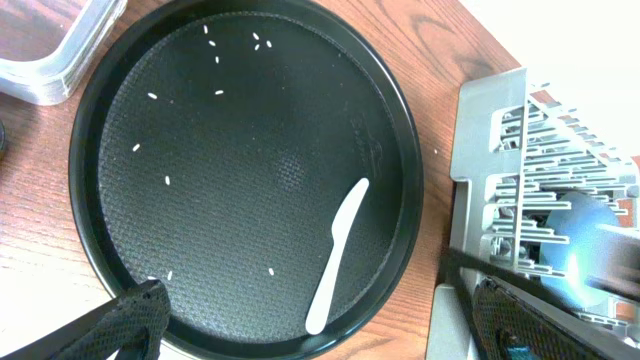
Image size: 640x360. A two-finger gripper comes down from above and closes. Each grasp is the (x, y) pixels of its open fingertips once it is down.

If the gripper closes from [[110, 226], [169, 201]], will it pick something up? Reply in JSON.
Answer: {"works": false, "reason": "misses"}

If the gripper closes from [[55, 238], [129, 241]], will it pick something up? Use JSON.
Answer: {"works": false, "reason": "slips"}

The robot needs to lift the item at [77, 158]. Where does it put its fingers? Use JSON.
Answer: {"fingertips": [[57, 254], [127, 227]]}

